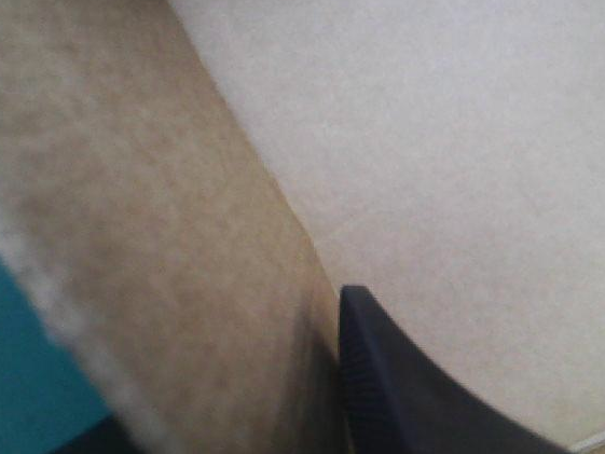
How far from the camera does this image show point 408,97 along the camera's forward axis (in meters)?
0.164

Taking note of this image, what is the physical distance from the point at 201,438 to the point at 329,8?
0.438 ft

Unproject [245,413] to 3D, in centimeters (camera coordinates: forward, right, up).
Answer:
(7.7, -0.8, -2.6)

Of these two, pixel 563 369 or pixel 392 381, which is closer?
pixel 392 381

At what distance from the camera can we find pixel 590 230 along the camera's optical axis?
6.62 inches

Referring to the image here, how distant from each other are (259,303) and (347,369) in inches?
0.86

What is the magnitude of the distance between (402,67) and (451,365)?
0.100 meters

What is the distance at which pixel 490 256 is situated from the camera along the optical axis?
0.174 meters

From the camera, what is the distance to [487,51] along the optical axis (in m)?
0.158

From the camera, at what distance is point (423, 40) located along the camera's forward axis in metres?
0.159

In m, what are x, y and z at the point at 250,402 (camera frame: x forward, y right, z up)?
(0.080, -0.008, -0.026)

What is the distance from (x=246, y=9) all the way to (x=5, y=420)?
18.2cm

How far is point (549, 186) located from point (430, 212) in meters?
0.036

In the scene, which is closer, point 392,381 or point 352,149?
point 392,381

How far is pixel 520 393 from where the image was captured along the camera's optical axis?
18.5cm

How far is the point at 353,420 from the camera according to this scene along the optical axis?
0.346 feet

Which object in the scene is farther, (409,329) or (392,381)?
(409,329)

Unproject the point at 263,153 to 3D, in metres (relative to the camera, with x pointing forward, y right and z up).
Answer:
(0.173, -0.013, 0.024)

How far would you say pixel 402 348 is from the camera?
91 millimetres

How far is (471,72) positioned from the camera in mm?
160

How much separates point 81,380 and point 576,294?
177 millimetres
